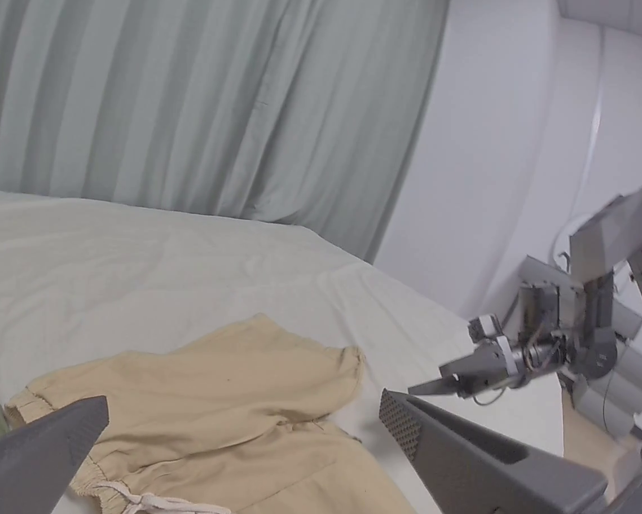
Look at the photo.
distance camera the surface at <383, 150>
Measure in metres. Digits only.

1.96

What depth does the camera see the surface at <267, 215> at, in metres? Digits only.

1.50

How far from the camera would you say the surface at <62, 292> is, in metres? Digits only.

0.36

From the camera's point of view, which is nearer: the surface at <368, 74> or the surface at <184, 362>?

surface at <184, 362>

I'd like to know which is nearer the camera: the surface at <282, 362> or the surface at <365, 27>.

surface at <282, 362>

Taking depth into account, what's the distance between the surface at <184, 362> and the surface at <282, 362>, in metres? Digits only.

0.17

